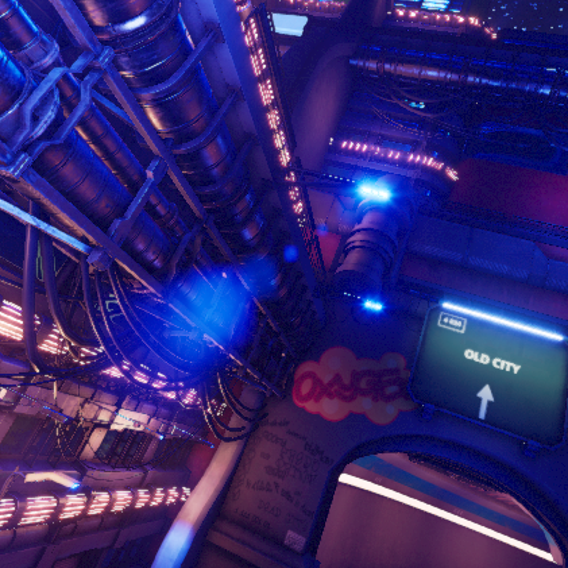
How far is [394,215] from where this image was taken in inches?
982

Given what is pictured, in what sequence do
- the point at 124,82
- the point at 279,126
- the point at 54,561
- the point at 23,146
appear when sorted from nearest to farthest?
the point at 23,146 < the point at 124,82 < the point at 54,561 < the point at 279,126

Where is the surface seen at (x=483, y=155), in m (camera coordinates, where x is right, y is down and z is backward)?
(19.92, -12.85, -40.71)

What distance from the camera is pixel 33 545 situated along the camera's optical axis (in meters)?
15.9

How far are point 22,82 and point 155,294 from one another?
5.47 m

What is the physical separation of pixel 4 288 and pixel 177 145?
6139 mm

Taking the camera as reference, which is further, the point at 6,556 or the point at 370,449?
the point at 370,449

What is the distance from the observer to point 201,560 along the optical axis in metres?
22.4

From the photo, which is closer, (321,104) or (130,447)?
(130,447)

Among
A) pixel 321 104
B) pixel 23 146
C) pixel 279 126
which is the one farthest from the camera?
pixel 321 104

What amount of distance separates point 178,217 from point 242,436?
14027mm

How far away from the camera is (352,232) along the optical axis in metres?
24.7

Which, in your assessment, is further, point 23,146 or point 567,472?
point 567,472

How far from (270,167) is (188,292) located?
408 centimetres

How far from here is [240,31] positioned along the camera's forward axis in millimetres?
8401

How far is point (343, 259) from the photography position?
25.3 m

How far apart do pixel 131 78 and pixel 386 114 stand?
4147 centimetres

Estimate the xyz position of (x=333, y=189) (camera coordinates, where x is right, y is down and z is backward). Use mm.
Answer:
(3847, -7270, -31923)

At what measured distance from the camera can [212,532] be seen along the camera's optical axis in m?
22.5

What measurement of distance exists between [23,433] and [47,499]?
2.27 meters

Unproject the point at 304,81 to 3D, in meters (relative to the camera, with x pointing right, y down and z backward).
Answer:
(1.58, -15.39, -31.16)

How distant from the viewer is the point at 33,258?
26.1 feet

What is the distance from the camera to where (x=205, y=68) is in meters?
9.10
